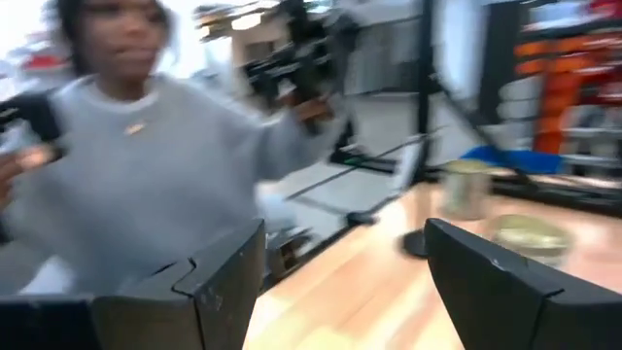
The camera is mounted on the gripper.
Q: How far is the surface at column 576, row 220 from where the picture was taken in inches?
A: about 21.4 inches
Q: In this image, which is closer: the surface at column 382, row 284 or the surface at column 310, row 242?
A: the surface at column 382, row 284
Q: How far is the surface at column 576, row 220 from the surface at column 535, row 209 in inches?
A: about 2.4 inches
